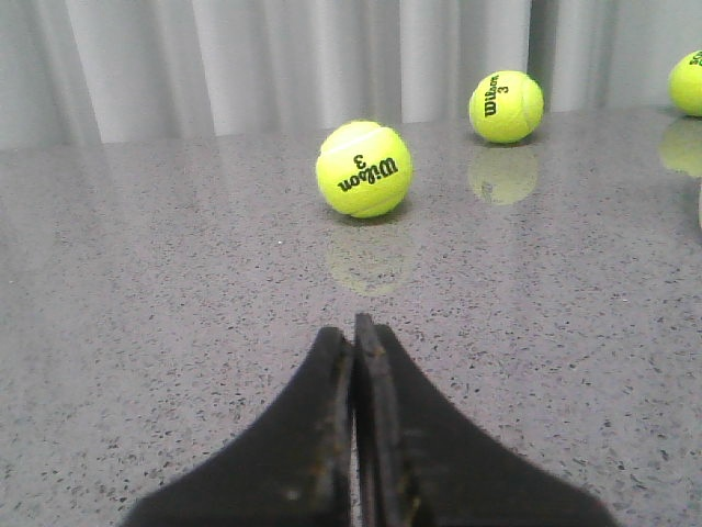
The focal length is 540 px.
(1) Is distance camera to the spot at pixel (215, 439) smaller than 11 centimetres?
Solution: No.
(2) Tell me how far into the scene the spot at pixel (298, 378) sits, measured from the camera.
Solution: 9.6 centimetres.
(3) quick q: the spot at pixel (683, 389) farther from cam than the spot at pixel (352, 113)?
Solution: No.
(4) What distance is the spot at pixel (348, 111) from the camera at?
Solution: 65.5 centimetres.
